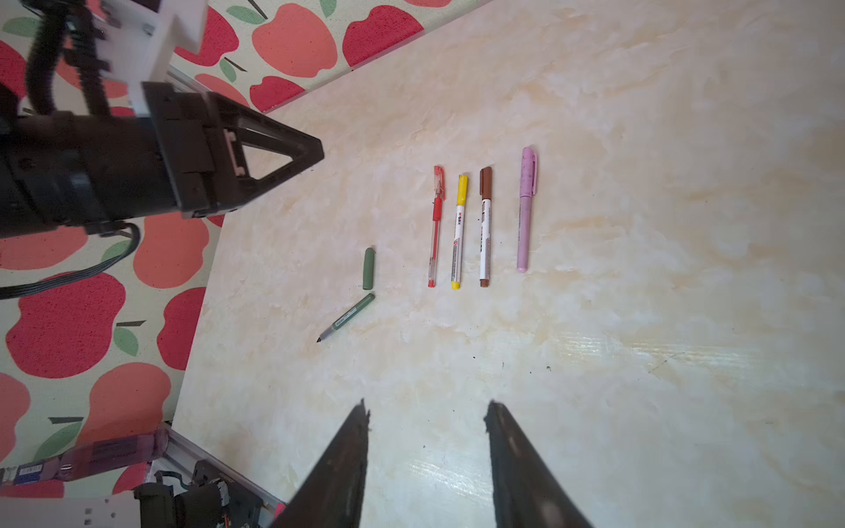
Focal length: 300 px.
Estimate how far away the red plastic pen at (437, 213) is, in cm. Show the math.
True size ≈ 15.7 cm
Endpoints: (433, 286), (440, 166)
Size in the image = √((440 - 433)² + (286 - 166)²) = 120 px
Depth = focal length × true size / size in the image = 300 × 15.7 / 120 = 39.2 cm
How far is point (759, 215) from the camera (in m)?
0.239
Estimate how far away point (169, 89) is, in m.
0.159
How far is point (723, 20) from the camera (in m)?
0.283
